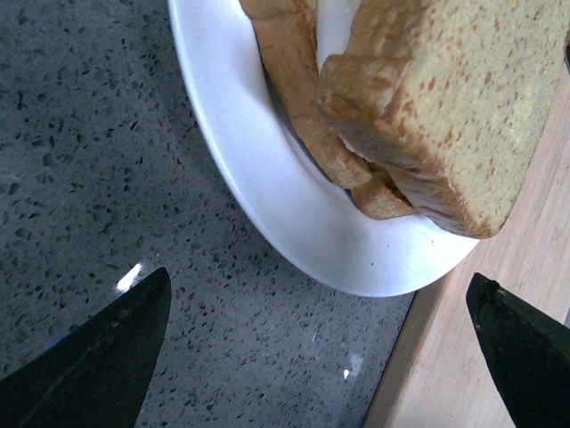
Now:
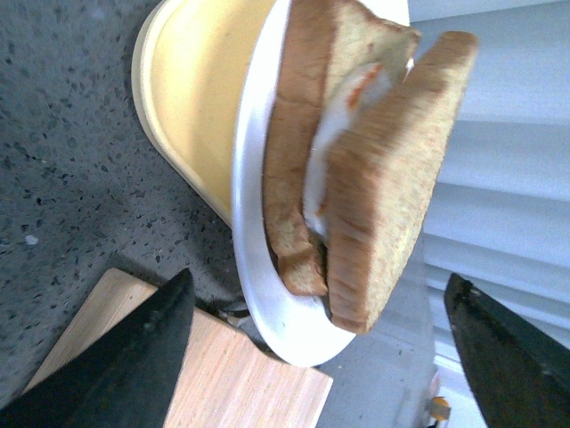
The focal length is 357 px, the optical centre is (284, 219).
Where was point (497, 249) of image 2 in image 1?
out of view
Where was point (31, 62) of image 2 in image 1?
out of view
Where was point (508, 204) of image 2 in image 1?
out of view
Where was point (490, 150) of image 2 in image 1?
out of view
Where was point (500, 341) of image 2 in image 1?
on the gripper
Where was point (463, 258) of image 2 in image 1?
out of view
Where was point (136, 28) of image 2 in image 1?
out of view
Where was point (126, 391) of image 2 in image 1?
on the gripper
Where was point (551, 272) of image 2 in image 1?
out of view
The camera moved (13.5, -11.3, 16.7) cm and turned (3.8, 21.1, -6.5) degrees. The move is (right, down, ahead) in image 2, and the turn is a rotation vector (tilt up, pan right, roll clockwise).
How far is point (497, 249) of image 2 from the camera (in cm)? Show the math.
Match in image 1: out of view, so can't triangulate
Depth ≈ 55.8 cm
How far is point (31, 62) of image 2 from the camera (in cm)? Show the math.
Match in image 1: out of view, so can't triangulate
Depth ≈ 9.7 cm
